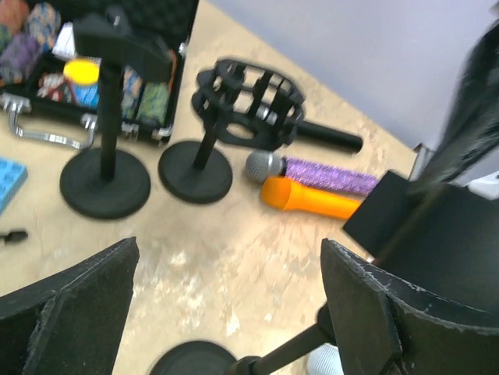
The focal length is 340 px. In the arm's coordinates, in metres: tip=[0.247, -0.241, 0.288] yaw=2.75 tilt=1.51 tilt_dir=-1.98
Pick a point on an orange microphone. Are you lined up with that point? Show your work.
Orange microphone: at (286, 195)
Where the gripper would land if lowered vertically: (160, 362)
Offset right in the picture ≈ 0.140 m
Offset up in the picture ≈ 0.218 m
Picture right, in the arm's axes = (cos(yaw), sin(yaw)) = (cos(2.75), sin(2.75)) = (-0.924, 0.382)
Picture up, in the arm's axes = (-sin(yaw), cos(yaw)) = (-0.382, -0.924)
Move = offset right * picture right + offset up * picture up = 0.140 * (-0.924, 0.382) + 0.218 * (-0.382, -0.924) = (-0.213, -0.148) m
New position = tip + move = (0.247, -0.241) + (-0.213, -0.148) = (0.034, -0.389) m
Distance to move = sqrt((-0.213)^2 + (-0.148)^2) = 0.259 m
Lined up (within 0.02 m)? 0.259 >= 0.02, so no
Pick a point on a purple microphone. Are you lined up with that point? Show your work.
Purple microphone: at (320, 176)
Where the gripper would land if lowered vertically: (160, 362)
Offset right in the picture ≈ 0.206 m
Offset up in the picture ≈ 0.276 m
Picture right, in the arm's axes = (cos(yaw), sin(yaw)) = (cos(2.75), sin(2.75)) = (-0.924, 0.382)
Picture up, in the arm's axes = (-sin(yaw), cos(yaw)) = (-0.382, -0.924)
Move = offset right * picture right + offset up * picture up = 0.206 * (-0.924, 0.382) + 0.276 * (-0.382, -0.924) = (-0.296, -0.176) m
New position = tip + move = (0.247, -0.241) + (-0.296, -0.176) = (-0.049, -0.417) m
Distance to move = sqrt((-0.296)^2 + (-0.176)^2) = 0.344 m
Lined up (within 0.02 m)? 0.344 >= 0.02, so no
